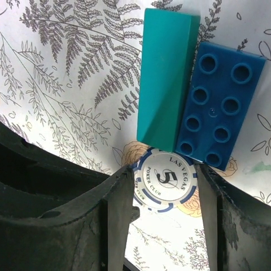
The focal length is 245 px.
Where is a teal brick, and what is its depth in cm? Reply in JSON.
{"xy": [165, 79], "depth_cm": 12.8}
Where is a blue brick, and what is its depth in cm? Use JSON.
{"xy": [219, 104], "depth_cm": 12.6}
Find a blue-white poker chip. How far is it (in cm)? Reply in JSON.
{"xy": [165, 179], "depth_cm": 15.8}
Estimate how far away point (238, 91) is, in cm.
11.9
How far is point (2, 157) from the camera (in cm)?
12.6
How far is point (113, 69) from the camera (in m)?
0.16
